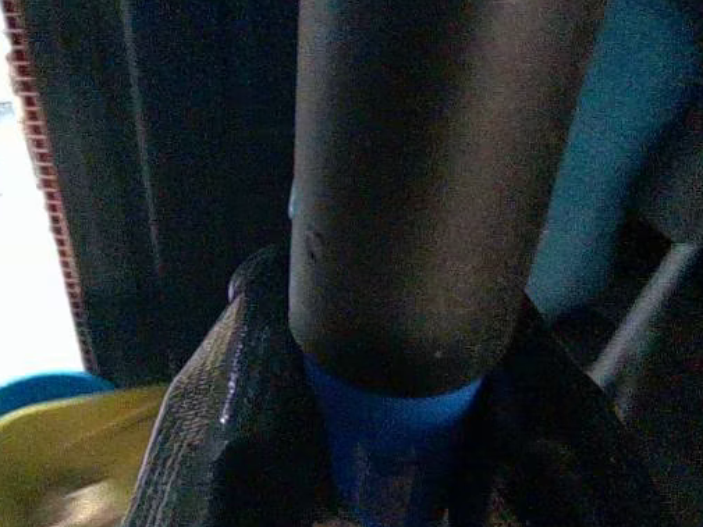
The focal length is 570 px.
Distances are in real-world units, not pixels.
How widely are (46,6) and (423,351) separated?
0.73 meters

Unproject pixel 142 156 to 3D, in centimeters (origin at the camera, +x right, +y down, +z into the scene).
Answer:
(-28.4, -14.6, 74.7)

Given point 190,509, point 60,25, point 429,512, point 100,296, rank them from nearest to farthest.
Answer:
1. point 190,509
2. point 429,512
3. point 60,25
4. point 100,296

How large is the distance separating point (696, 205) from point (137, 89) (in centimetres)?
66.7

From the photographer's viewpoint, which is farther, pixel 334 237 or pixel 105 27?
pixel 105 27

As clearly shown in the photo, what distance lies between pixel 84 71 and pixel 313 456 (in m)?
0.73

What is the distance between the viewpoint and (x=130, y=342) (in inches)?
34.77

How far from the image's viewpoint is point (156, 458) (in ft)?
0.20

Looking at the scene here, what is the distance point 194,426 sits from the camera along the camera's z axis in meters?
0.06

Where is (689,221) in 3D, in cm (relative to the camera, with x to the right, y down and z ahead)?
(36.1, -4.6, 62.5)

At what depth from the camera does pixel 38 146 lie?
693mm

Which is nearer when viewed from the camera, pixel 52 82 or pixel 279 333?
pixel 279 333

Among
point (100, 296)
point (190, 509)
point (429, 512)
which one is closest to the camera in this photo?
point (190, 509)

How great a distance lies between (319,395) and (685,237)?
671mm

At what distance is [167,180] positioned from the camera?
0.78 meters

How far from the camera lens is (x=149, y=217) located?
2.612 ft

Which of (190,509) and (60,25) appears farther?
(60,25)

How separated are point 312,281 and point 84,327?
2.893 feet

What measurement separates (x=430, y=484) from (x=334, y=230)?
0.118 feet

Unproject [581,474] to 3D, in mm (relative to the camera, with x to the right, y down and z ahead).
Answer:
(23, 21, 60)

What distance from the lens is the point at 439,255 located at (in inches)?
2.17

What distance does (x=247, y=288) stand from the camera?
7.1cm

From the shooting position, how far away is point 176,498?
0.06m
